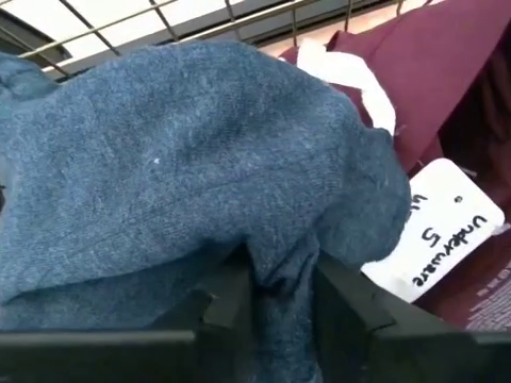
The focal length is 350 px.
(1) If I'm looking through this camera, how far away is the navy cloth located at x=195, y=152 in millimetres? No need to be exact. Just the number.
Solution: 85
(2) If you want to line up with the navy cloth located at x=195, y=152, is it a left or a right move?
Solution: left
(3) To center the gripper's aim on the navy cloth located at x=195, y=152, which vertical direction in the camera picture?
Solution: up
